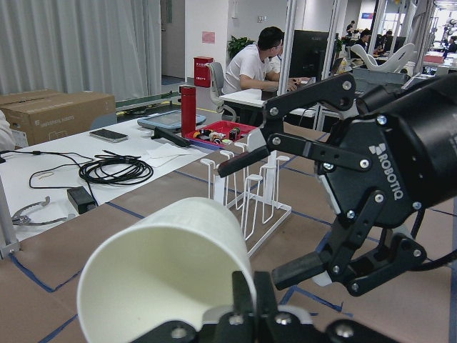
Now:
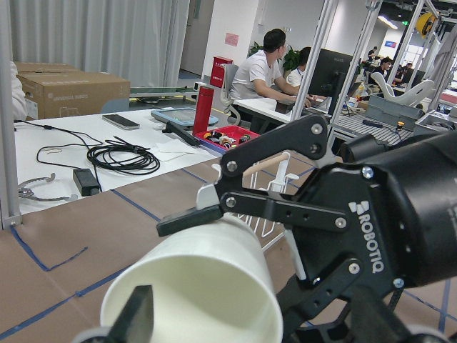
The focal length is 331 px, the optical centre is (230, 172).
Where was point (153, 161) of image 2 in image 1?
[146, 169]
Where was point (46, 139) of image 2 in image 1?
[37, 165]
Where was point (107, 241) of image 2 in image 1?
hidden
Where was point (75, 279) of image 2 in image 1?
hidden
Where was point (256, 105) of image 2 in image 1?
[242, 97]
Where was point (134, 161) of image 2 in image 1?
[127, 171]
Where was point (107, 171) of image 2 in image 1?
[101, 185]
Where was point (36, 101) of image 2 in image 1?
[24, 130]
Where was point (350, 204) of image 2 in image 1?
moved
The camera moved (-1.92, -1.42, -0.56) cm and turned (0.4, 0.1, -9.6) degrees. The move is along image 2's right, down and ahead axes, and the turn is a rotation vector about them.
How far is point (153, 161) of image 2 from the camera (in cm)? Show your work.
Same point in image 1: (146, 169)
Lens distortion: small
Without the rotation = (146, 169) rotated by (-0.4, -0.1, 9.6) degrees = (147, 157)
Shift in x = 147 - 153 = -6 px, too small to triangulate
Depth by eye ≈ 114.7 cm
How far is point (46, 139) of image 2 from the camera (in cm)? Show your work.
Same point in image 1: (37, 165)
Lens distortion: small
Without the rotation = (37, 165) rotated by (-0.4, -0.1, 9.6) degrees = (40, 135)
Shift in x = 40 - 46 = -6 px, too small to triangulate
Depth by eye ≈ 113.2 cm
